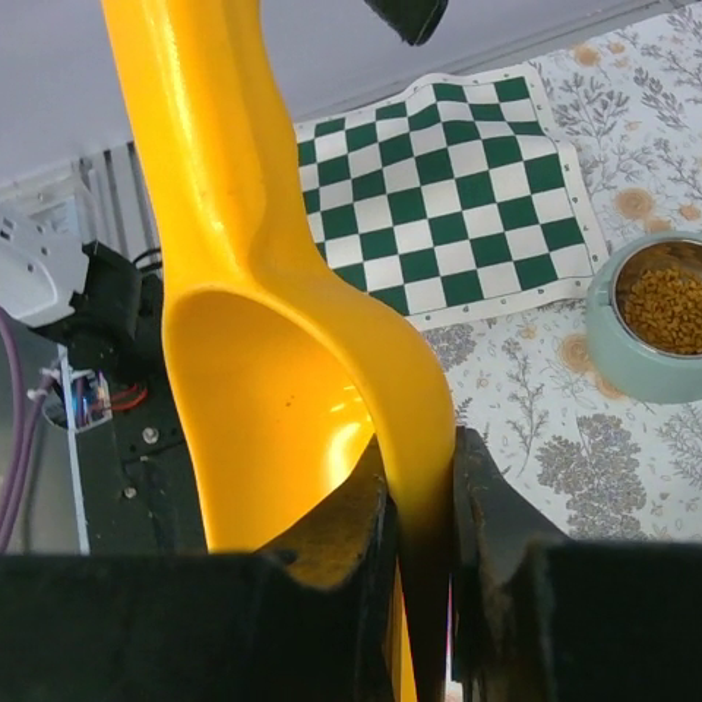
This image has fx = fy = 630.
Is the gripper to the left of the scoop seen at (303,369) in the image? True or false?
False
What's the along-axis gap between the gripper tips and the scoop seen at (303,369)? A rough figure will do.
0.01 metres
